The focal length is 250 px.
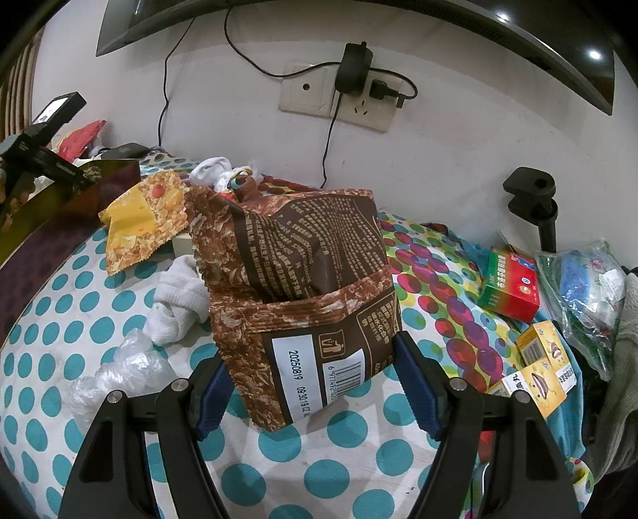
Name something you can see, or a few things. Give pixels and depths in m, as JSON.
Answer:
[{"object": "brown bag", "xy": [303, 288], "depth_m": 0.088}]

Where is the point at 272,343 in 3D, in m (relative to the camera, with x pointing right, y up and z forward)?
(-0.017, -0.026, 0.086)

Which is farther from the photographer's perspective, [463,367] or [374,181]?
[374,181]

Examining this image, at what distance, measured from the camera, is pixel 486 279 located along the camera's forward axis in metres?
0.229

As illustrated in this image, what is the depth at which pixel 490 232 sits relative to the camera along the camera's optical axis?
319 millimetres

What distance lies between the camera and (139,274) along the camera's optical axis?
182 millimetres

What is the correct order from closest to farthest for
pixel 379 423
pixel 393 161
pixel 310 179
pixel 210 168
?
pixel 379 423, pixel 210 168, pixel 393 161, pixel 310 179

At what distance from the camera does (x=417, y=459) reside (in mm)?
109

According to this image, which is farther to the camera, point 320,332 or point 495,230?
point 495,230

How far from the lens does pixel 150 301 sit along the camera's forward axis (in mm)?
164

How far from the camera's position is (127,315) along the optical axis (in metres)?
0.148

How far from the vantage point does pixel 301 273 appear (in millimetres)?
88

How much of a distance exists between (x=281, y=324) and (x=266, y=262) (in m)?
0.023

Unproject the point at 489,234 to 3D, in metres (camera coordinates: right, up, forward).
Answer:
(0.274, 0.058, 0.322)

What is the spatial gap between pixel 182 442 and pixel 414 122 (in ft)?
1.238

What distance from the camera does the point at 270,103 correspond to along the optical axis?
319 millimetres

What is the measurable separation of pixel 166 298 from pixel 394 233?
0.275m

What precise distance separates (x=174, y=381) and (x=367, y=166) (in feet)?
1.156
